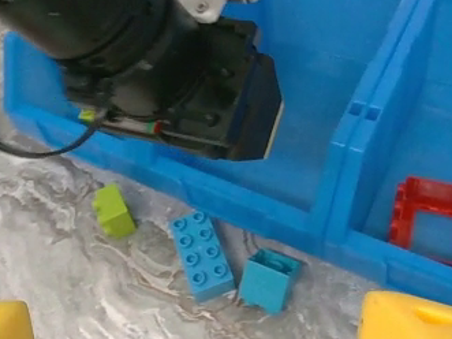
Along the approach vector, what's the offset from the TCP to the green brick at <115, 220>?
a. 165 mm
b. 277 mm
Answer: b
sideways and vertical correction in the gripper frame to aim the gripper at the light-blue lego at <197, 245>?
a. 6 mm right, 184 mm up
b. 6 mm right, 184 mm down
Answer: b
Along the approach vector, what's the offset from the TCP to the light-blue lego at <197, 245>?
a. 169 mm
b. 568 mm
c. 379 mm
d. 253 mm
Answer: d
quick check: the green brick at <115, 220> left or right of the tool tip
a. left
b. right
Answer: a
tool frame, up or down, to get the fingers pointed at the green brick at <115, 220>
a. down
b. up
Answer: a
